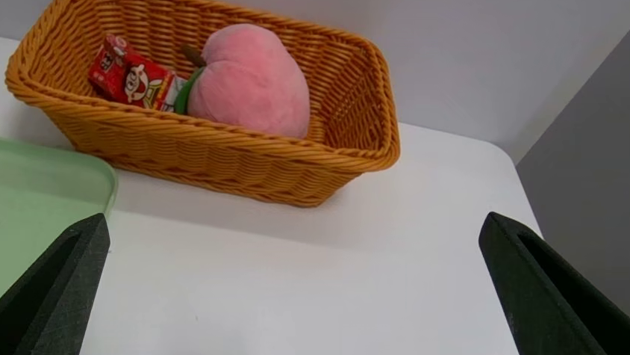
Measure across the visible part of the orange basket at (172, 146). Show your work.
Real size: about 29.1 cm
Edges: (17, 49), (398, 138)
Apparent size = sqrt((398 - 17)^2 + (138 - 49)^2) = 391 px
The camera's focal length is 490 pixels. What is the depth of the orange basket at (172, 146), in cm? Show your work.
Depth = focal length * real size / apparent size = 490 * 29.1 / 391 = 36.5 cm
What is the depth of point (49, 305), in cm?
8.8
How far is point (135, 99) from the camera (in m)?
0.410
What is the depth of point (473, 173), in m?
0.513
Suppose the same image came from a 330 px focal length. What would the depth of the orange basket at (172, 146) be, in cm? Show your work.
Depth = focal length * real size / apparent size = 330 * 29.1 / 391 = 24.6 cm
